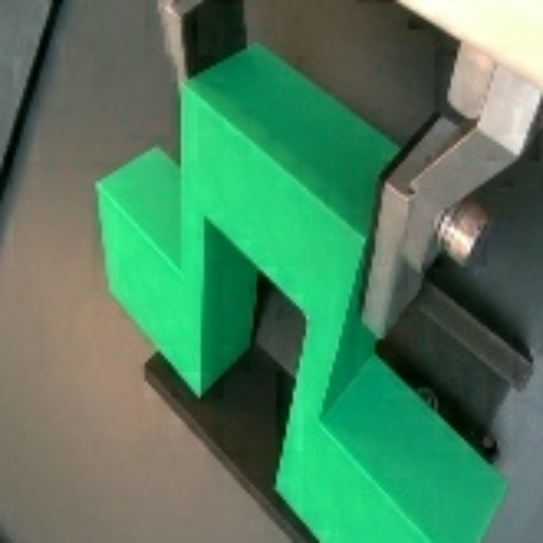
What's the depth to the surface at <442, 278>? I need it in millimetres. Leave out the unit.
200
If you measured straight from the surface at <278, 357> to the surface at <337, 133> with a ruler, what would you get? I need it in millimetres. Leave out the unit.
98
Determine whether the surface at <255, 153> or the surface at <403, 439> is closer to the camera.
surface at <255, 153>
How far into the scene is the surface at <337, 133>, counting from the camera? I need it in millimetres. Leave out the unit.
141
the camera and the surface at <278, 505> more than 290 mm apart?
nope
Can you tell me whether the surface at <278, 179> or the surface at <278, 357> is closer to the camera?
surface at <278, 179>
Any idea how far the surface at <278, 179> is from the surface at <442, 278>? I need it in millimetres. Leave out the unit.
96
